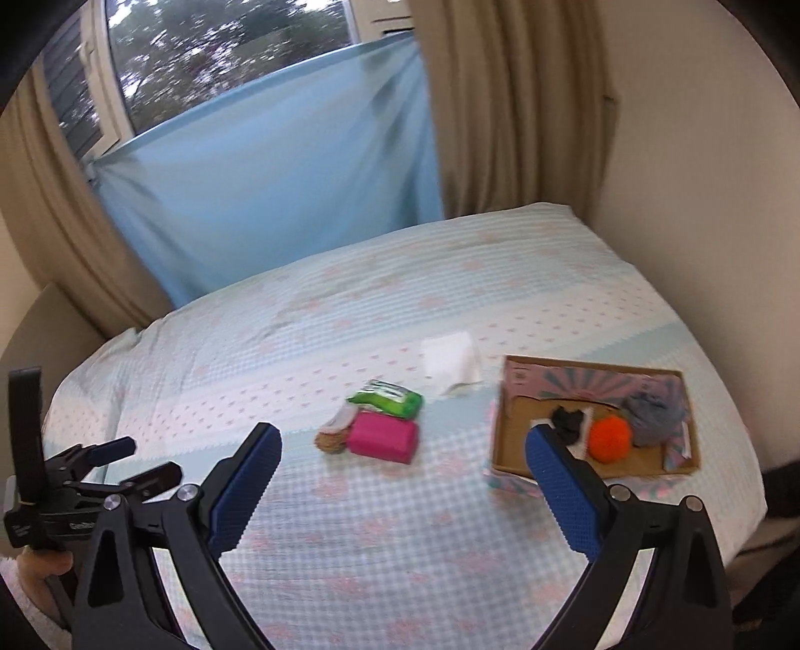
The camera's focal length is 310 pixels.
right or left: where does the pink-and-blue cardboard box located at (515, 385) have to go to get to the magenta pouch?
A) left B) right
A
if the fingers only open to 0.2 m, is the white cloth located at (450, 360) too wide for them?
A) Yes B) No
B
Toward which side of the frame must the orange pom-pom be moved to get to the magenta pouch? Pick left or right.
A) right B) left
B
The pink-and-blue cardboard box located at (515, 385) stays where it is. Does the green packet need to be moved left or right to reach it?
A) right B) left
A
